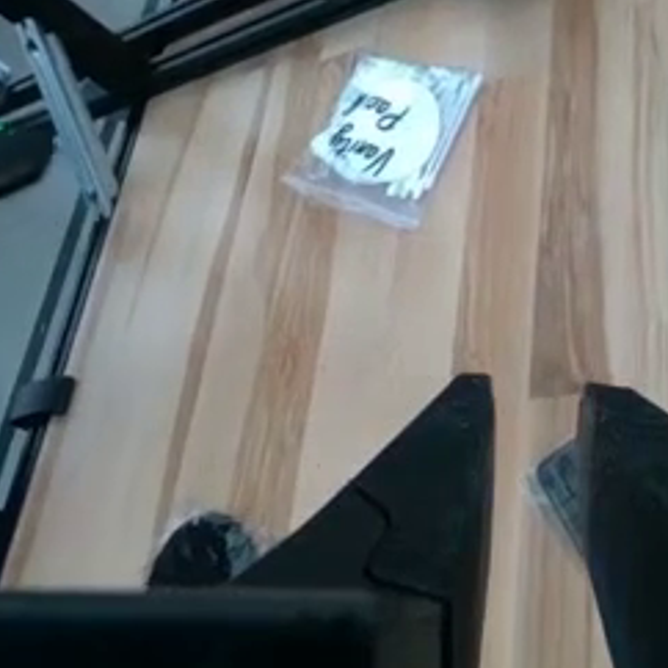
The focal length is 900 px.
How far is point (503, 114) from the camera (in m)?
0.490
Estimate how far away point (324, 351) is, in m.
0.484
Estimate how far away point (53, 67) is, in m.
0.651
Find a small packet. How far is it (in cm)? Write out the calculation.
Pixel: (368, 169)
Opposite edges: (348, 209), (414, 63)
Size in pixels = sqrt((414 - 348)**2 + (209 - 63)**2) = 160 px
Real size ~ 9.3 cm
Distance = focal length * real size / size in pixels = 900 * 9.3 / 160 = 52.3 cm
